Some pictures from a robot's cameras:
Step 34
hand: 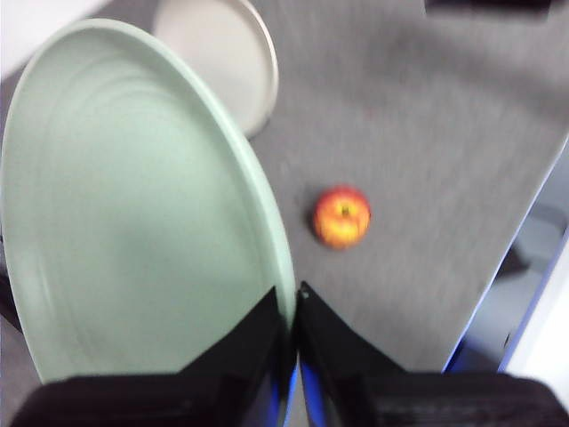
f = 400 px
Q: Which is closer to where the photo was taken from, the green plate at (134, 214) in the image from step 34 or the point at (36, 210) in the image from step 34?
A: The green plate at (134, 214) in the image from step 34 is closest.
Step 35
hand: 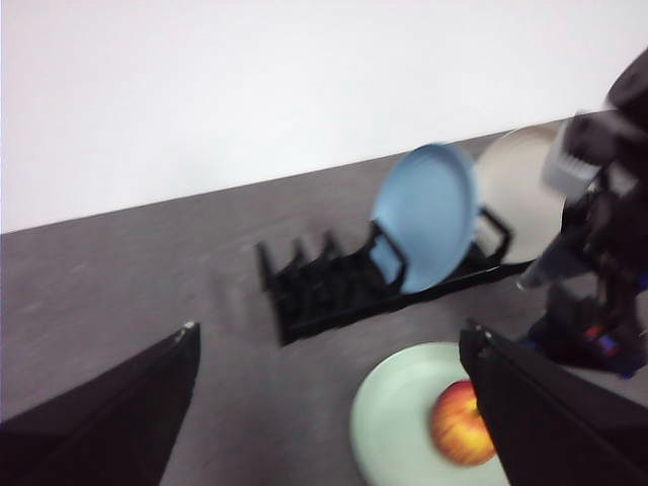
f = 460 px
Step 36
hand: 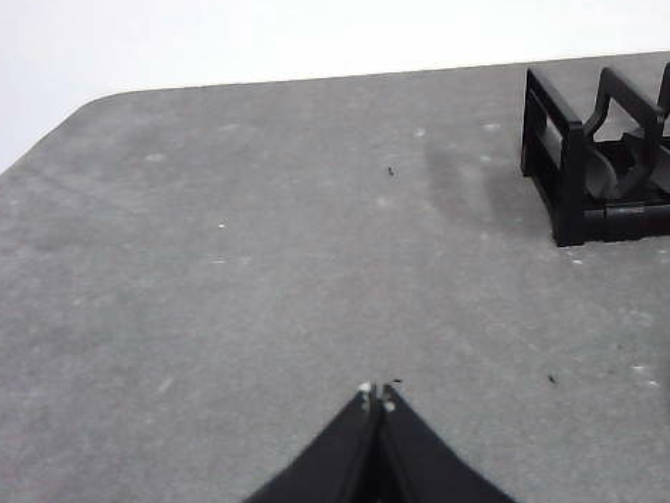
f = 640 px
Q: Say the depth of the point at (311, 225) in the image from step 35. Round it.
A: That's 30 inches.
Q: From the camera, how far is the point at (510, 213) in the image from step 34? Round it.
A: About 20 inches from the camera.
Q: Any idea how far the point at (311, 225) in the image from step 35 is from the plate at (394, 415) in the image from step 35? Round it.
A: Around 15 inches, point to point.
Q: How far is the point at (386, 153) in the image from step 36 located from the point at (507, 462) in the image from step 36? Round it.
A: Roughly 13 inches.
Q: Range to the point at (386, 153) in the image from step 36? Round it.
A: The point at (386, 153) in the image from step 36 sits about 22 inches away.
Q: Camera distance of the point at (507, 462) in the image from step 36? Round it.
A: Estimated at 10 inches.
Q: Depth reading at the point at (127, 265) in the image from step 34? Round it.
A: Roughly 8 inches.
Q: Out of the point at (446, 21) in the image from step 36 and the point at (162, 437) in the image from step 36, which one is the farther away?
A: Probably the point at (446, 21) in the image from step 36.
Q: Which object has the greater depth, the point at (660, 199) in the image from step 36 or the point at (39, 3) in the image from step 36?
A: The point at (39, 3) in the image from step 36 is further away.
